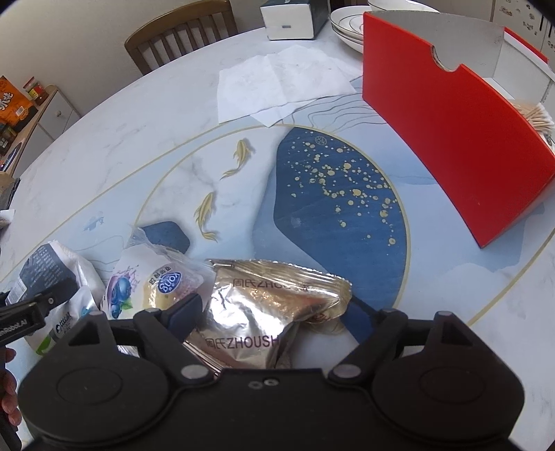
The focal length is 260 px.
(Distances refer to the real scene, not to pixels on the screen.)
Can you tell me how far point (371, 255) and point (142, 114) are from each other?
37.6 centimetres

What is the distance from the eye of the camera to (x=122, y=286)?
153mm

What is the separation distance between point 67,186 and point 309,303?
0.40m

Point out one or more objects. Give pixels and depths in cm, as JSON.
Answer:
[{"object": "blueberry snack packet", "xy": [156, 288], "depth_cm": 15.1}, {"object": "gold foil packet", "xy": [264, 312], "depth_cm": 13.5}, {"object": "red box", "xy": [451, 146], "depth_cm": 15.5}]

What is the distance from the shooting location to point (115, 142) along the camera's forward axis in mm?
318

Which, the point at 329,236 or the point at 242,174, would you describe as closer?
the point at 329,236

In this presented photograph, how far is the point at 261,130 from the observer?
256mm

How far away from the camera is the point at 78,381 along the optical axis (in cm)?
4.0

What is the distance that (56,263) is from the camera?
0.17 metres

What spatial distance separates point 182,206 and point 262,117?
0.426ft

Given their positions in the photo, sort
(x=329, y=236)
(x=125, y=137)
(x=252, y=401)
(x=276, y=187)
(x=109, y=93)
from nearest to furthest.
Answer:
(x=252, y=401)
(x=329, y=236)
(x=276, y=187)
(x=125, y=137)
(x=109, y=93)

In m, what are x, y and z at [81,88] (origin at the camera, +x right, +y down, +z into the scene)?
(-0.839, -0.653, 0.759)

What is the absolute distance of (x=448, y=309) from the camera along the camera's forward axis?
149 mm

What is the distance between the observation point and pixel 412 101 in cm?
17.5

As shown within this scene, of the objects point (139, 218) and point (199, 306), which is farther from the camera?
point (139, 218)

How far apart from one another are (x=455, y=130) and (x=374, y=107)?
11.8 centimetres

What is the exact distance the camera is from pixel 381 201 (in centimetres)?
19.6

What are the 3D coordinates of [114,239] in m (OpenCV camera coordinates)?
(-0.165, 0.003, 0.236)
